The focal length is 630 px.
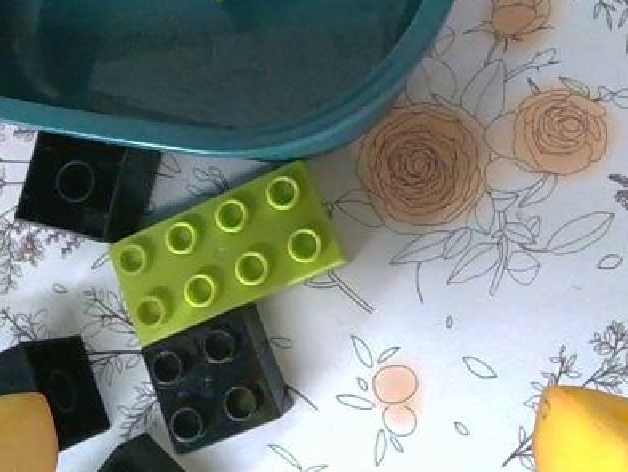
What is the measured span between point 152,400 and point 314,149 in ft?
0.316

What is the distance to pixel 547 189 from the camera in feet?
0.604

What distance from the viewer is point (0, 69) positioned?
0.199 meters

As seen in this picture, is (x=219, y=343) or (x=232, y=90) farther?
(x=232, y=90)

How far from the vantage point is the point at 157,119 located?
200 mm

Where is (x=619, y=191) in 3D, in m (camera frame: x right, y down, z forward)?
(0.087, -0.013, 0.181)

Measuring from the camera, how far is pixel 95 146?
184mm

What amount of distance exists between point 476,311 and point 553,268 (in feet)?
0.082

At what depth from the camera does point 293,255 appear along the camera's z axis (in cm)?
17.1

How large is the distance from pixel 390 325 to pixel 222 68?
0.318 feet

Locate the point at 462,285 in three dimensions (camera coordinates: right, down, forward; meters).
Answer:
(0.043, 0.014, 0.186)

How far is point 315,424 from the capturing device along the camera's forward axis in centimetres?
18.9

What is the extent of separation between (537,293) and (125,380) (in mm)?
128

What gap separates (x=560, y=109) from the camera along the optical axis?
186 millimetres

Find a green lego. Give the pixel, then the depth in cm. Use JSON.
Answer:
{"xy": [227, 250], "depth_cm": 17.8}

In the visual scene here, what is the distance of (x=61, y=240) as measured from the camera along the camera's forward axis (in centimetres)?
20.7
